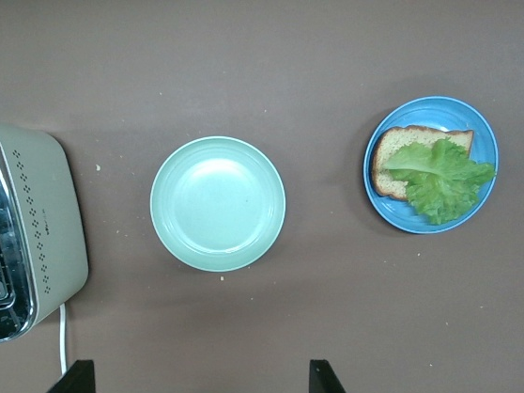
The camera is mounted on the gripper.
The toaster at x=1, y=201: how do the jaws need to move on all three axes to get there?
left by 22.3 cm, up by 7.2 cm and forward by 21.6 cm
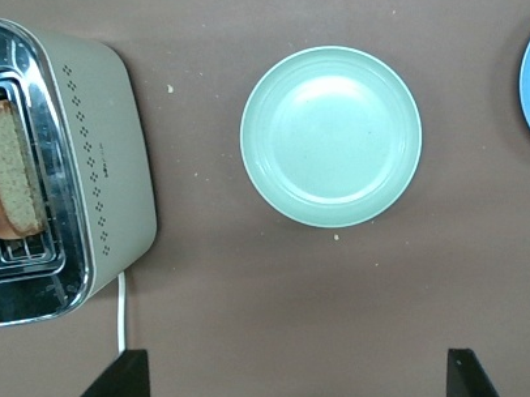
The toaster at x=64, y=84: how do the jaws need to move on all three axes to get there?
left by 20.9 cm, up by 10.9 cm and forward by 25.9 cm
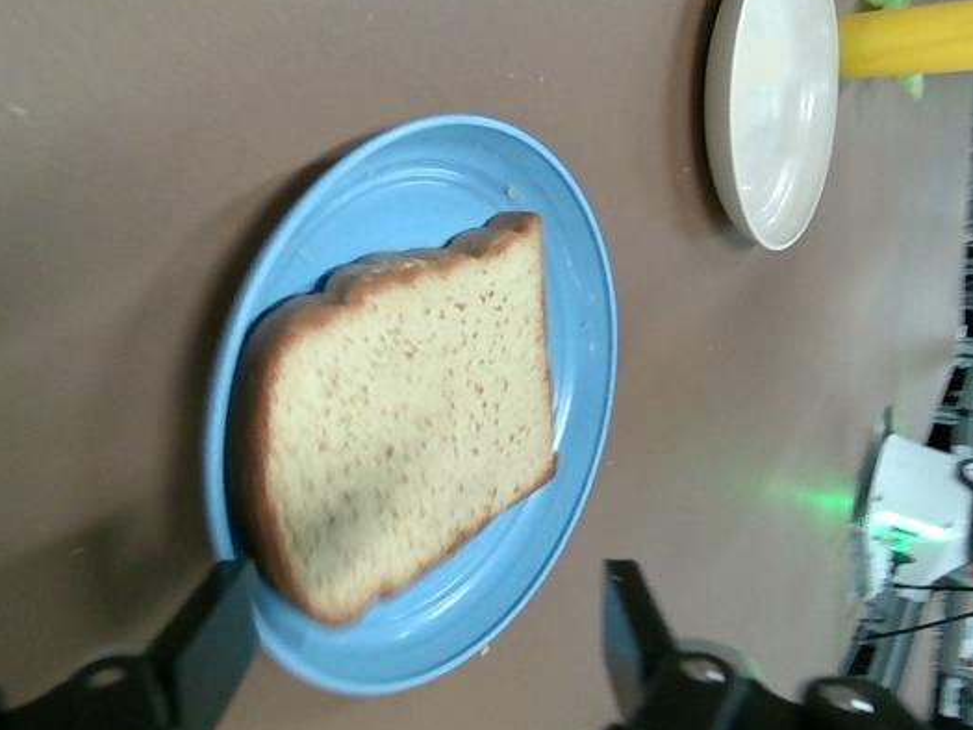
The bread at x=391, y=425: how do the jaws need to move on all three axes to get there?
left by 1.7 cm, up by 2.0 cm and forward by 7.1 cm
